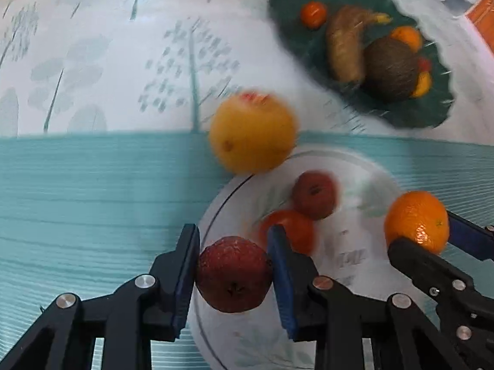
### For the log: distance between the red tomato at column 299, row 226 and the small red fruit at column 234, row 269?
0.07 m

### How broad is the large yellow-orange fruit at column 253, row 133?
0.05 m

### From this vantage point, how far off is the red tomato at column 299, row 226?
0.15 m

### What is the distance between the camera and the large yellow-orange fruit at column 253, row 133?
0.15 m

